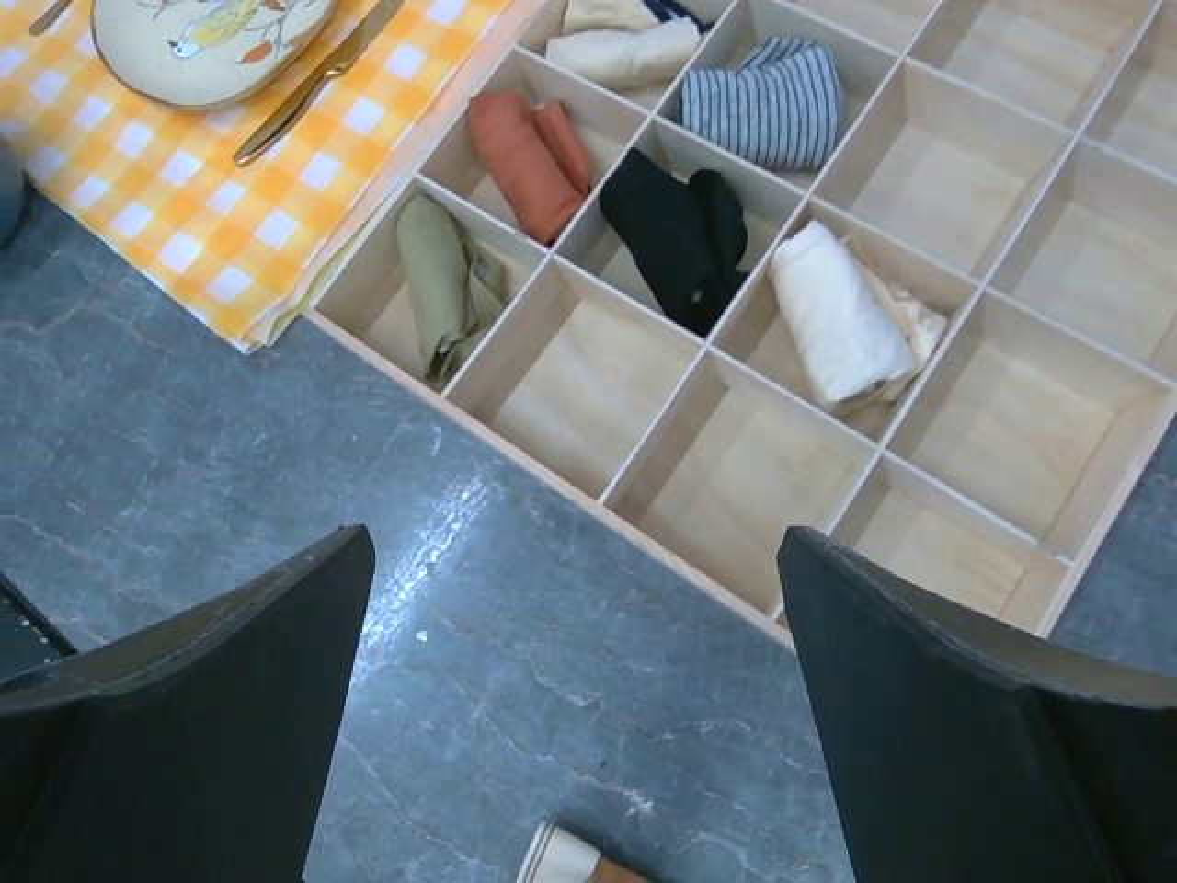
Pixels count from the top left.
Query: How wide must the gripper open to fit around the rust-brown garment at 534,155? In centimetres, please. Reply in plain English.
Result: That'd be about 6.1 cm.
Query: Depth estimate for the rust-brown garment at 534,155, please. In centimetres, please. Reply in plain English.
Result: I'd say 45.1 cm.
